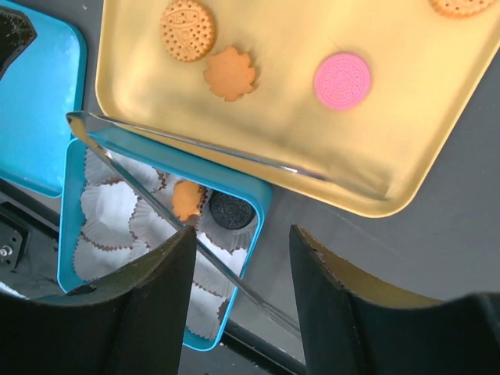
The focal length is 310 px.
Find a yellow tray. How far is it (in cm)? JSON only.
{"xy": [427, 58], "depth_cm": 23.5}
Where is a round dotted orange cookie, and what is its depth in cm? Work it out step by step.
Position in the image: (186, 23)
Endpoints: (160, 31), (215, 31)
Apparent span = 215 - 160 = 55 px
Actual span ≈ 4.8 cm
Distance from the camera = focal length · actual span / apparent span = 310 · 4.8 / 55 = 27.1 cm
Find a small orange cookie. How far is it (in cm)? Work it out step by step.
Position in the image: (230, 73)
Endpoints: (219, 53), (241, 96)
Apparent span = √((241 - 219)² + (96 - 53)²) = 48 px
Actual span ≈ 3.9 cm
Distance from the camera = focal length · actual span / apparent span = 310 · 3.9 / 48 = 25.2 cm
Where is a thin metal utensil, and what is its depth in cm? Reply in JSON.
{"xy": [276, 316], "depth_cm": 35.1}
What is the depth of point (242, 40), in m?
0.258
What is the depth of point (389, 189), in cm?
27.5
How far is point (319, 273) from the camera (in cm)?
9.0
